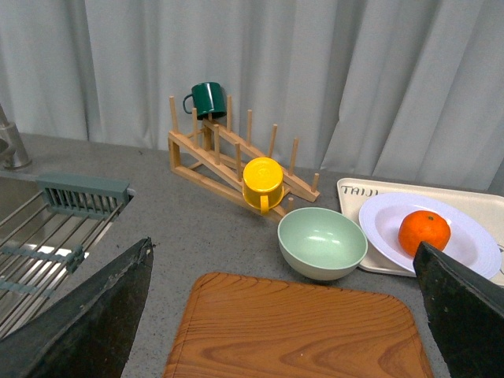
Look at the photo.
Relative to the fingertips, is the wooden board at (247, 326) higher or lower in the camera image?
lower

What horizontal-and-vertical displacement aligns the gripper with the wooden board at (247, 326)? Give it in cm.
left: 1.5, down: 27.7

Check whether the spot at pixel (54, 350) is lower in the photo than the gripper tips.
yes

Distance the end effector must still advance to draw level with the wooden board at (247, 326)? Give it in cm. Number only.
18.1

